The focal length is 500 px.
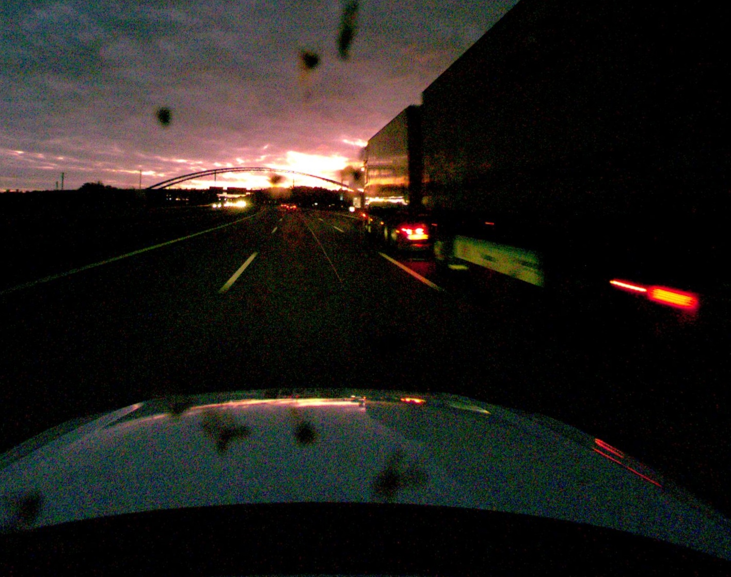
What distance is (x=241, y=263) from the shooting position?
41.1 feet

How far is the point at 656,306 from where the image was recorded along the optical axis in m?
4.37

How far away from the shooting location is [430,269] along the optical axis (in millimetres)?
11426

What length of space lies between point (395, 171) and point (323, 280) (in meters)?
5.73

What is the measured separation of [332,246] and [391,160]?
3776mm

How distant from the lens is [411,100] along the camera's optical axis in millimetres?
11850

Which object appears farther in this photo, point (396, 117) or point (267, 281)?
point (396, 117)

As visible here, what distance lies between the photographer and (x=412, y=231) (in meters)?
12.6

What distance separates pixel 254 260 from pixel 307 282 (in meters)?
3.87

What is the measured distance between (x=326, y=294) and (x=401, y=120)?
6819 millimetres

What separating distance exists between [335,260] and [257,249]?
13.8 feet

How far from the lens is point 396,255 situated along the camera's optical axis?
14.1 metres

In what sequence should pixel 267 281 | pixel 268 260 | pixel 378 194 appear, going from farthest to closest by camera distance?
pixel 378 194
pixel 268 260
pixel 267 281

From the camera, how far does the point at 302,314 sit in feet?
22.8

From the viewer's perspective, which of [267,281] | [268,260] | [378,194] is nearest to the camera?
[267,281]

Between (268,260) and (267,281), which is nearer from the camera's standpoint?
(267,281)

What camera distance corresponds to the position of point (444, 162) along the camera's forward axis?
31.4 ft

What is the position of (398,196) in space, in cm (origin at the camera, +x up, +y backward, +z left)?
(254, -1425, -95)

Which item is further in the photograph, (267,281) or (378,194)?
(378,194)

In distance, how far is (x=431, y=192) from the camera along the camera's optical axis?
39.0ft

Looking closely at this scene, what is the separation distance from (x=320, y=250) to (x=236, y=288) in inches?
280

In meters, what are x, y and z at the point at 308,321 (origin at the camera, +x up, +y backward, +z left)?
(-0.42, -6.56, 0.72)

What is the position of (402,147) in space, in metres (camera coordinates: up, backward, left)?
(3.68, -13.25, -1.04)
